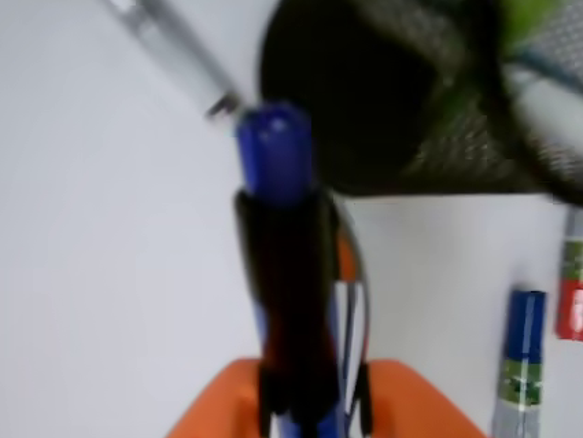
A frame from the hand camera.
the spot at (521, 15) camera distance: 78mm
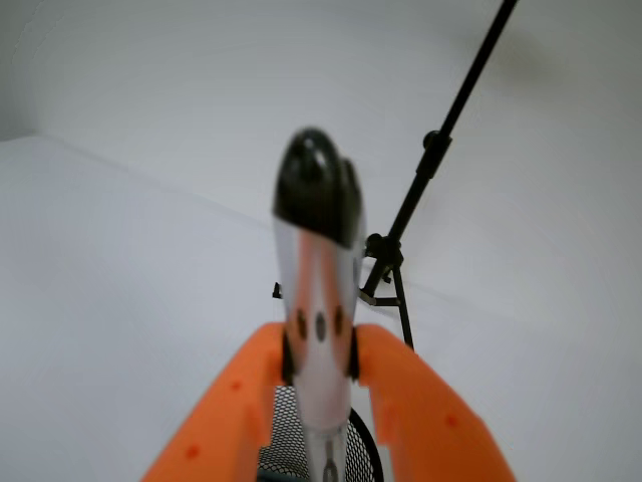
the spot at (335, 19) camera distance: 379mm
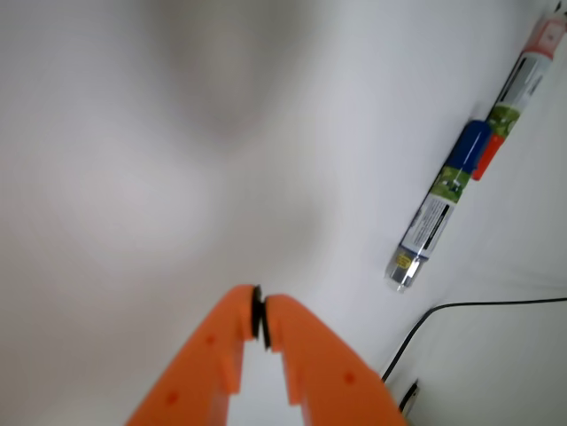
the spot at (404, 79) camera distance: 130mm
